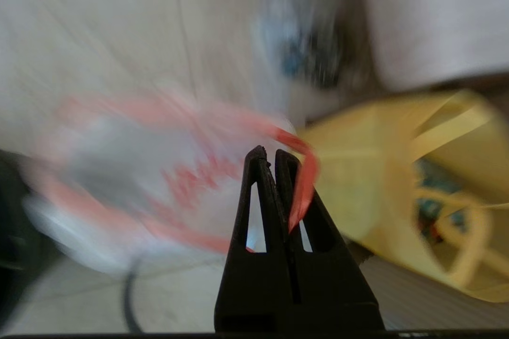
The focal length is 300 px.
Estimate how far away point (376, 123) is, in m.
0.353
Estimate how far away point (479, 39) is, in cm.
24.4
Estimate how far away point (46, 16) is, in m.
0.512
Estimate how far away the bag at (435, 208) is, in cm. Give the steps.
True span ≈ 23.3 cm
Edge pixels: (400, 97), (462, 291)
Span in pixels = √((462 − 400)² + (291 − 97)²) = 204 px
Distance = focal length × true span / span in pixels = 300 × 23.3 / 204 = 34.3 cm
